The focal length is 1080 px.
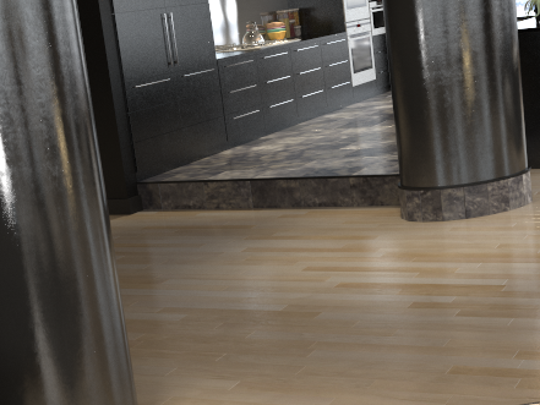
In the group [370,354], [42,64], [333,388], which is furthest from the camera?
[370,354]

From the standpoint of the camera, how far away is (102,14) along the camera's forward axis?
810cm

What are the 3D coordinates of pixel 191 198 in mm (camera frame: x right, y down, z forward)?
(-595, -28, 8252)

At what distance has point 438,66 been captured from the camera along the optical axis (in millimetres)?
6655

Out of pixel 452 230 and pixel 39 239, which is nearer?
pixel 39 239

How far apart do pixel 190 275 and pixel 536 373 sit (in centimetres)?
262

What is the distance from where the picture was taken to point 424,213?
270 inches

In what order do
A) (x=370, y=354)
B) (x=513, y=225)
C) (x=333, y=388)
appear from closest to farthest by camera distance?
(x=333, y=388)
(x=370, y=354)
(x=513, y=225)

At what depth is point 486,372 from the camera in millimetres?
4181

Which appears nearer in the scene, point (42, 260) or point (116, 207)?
point (42, 260)

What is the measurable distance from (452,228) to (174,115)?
310cm

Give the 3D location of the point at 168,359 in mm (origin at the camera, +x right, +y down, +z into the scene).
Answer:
(-451, 698, 4824)

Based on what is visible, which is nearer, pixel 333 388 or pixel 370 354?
pixel 333 388

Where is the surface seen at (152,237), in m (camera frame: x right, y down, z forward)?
(-0.80, 0.24, 7.41)

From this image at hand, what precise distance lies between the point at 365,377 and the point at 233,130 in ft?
18.6

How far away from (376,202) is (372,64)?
536 centimetres

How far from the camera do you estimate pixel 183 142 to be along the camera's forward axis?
29.6ft

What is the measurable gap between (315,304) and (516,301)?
994 millimetres

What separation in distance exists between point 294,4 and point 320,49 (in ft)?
3.50

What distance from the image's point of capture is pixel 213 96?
373 inches

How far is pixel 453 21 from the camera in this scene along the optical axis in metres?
6.61

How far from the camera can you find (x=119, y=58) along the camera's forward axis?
8.29m

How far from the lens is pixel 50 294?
354 cm
